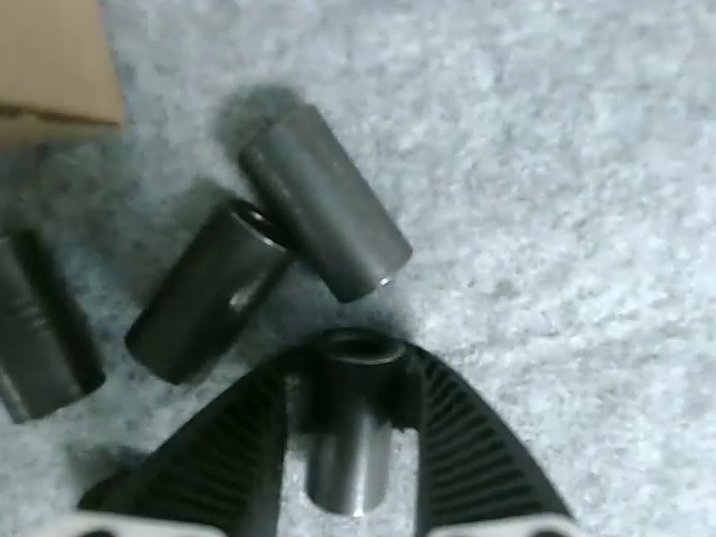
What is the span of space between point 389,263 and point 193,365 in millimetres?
37

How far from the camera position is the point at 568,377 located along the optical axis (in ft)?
0.354

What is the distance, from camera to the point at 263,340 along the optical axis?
10.7cm

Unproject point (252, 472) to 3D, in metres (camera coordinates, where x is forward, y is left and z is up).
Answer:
(0.087, 0.016, -0.032)

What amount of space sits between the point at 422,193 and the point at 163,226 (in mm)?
48

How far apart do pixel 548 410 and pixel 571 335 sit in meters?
0.016

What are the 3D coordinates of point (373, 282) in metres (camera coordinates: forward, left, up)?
(0.090, -0.003, -0.002)

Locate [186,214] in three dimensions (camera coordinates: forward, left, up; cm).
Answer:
(10.1, 3.1, 1.0)

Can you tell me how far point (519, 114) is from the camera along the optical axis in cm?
9.5

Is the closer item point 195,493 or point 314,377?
point 195,493

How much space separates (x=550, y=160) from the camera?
3.82 inches

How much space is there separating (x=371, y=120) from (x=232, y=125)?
24 mm

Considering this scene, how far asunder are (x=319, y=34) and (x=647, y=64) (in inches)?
2.22

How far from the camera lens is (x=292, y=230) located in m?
0.092

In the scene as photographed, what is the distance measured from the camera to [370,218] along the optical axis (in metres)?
0.089

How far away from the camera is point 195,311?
0.090 m

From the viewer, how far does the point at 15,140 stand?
0.090m

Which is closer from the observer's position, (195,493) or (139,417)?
(195,493)

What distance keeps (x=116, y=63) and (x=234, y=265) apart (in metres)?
0.041

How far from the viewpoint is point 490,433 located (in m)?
0.092
